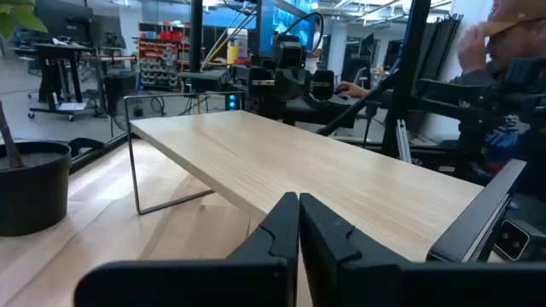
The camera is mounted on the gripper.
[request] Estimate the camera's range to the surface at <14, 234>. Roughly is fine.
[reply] About 13 inches.
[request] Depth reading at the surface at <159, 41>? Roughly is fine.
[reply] About 84 inches.
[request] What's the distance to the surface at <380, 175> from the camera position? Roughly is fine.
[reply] About 10 inches.
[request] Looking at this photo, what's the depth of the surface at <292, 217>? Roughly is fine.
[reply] About 3 inches.
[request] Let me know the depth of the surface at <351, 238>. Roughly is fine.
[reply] About 3 inches.
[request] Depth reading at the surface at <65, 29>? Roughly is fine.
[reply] About 95 inches.
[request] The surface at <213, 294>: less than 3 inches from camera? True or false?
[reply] True.
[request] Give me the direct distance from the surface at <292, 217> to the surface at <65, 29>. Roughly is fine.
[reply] About 126 inches.
